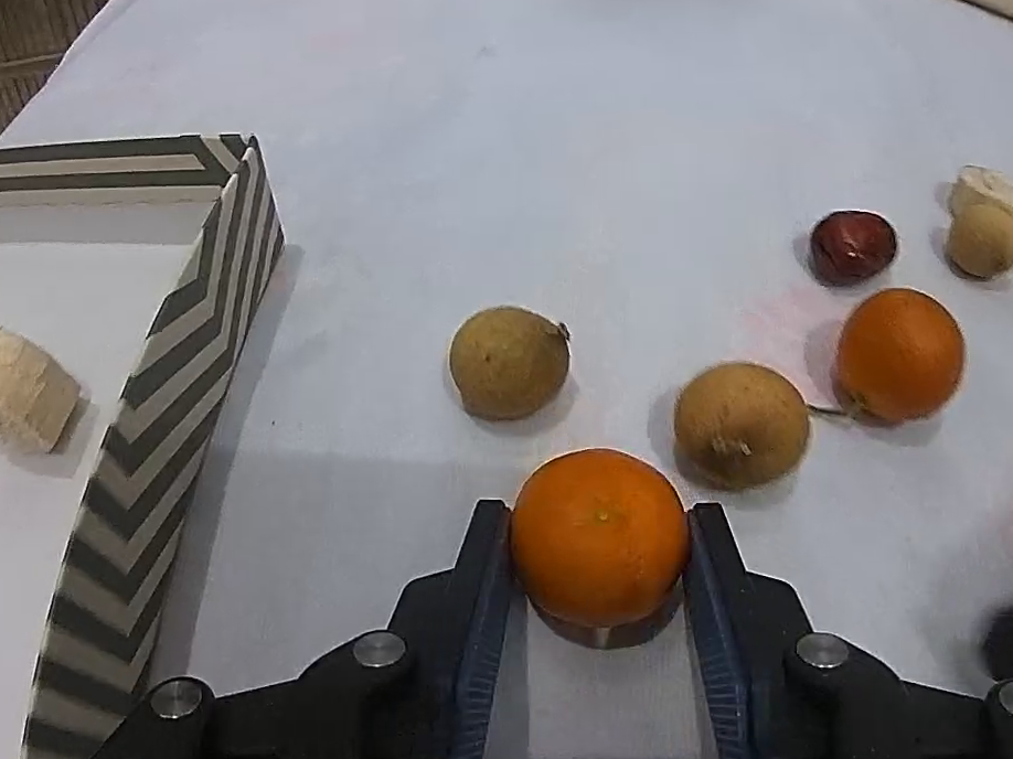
| the small orange at (600, 527) measured width | 3.0 centimeters |
